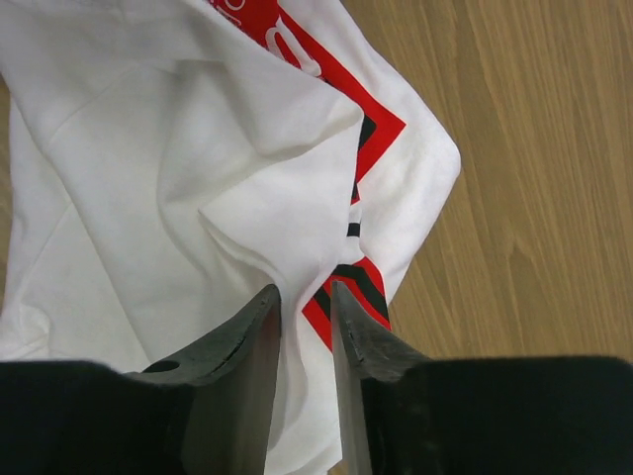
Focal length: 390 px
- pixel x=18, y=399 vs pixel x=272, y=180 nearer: pixel x=18, y=399
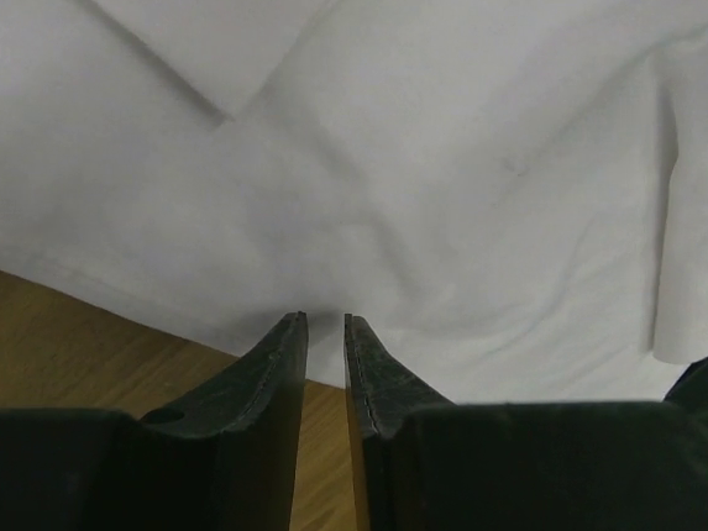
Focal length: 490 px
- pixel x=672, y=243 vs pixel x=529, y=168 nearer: pixel x=529, y=168
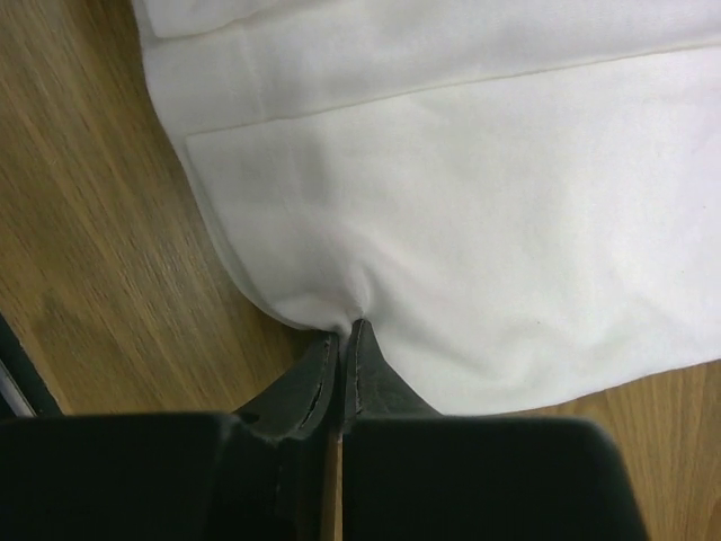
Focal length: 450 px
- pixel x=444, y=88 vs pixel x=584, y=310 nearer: pixel x=444, y=88
